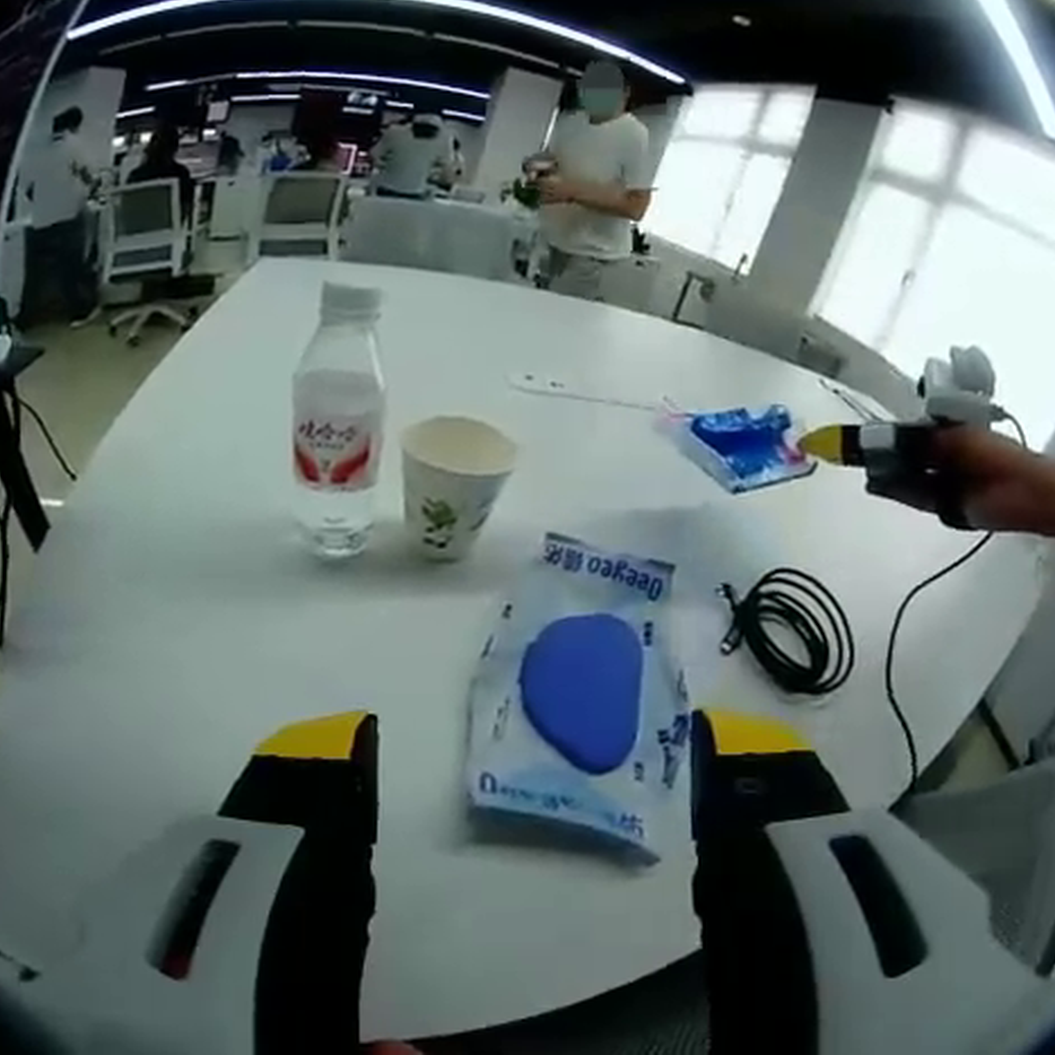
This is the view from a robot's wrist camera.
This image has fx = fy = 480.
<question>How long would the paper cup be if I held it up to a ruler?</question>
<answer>About 9.3 centimeters.</answer>
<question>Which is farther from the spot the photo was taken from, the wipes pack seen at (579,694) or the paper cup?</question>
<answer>It's the paper cup.</answer>
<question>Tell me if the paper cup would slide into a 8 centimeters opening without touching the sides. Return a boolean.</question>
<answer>True</answer>
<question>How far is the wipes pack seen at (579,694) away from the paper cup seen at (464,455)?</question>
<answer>Looks like 16.5 centimeters.</answer>
